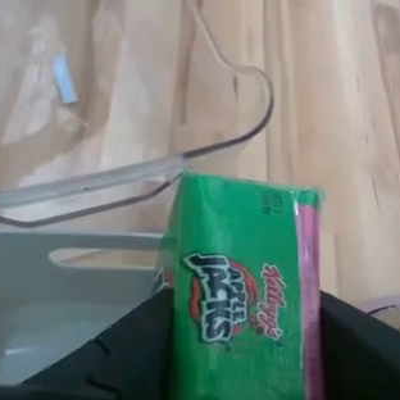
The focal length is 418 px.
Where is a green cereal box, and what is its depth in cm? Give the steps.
Pixel: (242, 333)
Endpoints: (175, 317), (318, 317)
Size in pixels = 318 - 175 = 143 px
Actual size ≈ 3.1 cm
Distance = focal length * actual size / size in pixels = 418 * 3.1 / 143 = 9.1 cm
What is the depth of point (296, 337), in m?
0.09
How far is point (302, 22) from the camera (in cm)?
37.0
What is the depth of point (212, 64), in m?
0.32
